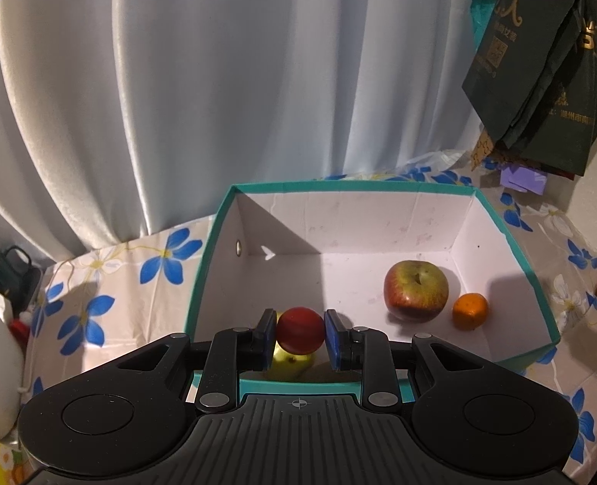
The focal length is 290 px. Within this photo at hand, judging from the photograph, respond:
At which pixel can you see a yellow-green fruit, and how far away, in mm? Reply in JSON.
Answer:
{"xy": [290, 364], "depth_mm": 218}

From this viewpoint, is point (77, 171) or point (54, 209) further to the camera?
point (54, 209)

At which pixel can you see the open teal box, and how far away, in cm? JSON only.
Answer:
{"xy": [206, 263], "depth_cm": 22.6}

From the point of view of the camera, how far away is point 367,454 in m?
0.044

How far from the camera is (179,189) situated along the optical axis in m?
0.387

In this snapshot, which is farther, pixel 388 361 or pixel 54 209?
pixel 54 209

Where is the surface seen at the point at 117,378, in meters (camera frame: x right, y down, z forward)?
(-0.050, 0.037, 0.060)

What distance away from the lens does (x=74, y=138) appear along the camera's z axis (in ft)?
0.844

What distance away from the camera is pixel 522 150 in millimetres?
313

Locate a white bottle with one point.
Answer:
(3,370)

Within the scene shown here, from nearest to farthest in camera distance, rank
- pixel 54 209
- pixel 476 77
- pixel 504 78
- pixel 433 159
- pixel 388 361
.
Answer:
pixel 388 361 < pixel 504 78 < pixel 54 209 < pixel 476 77 < pixel 433 159

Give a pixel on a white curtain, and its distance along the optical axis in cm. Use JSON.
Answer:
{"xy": [221, 110], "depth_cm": 34.3}

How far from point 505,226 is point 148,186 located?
439mm

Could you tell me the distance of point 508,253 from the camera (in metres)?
0.234

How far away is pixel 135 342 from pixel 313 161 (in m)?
0.383

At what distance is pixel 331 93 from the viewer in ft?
1.271

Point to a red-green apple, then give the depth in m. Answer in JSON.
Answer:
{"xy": [416, 290], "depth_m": 0.260}

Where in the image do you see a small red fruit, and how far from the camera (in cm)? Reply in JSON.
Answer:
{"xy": [300, 331], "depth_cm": 12.8}

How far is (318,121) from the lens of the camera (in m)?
0.418

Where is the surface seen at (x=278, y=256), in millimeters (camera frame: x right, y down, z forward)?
(-25, 17, 369)

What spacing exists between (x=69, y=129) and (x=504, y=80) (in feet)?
1.881

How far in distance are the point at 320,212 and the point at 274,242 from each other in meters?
0.072

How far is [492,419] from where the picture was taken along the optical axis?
0.146ft
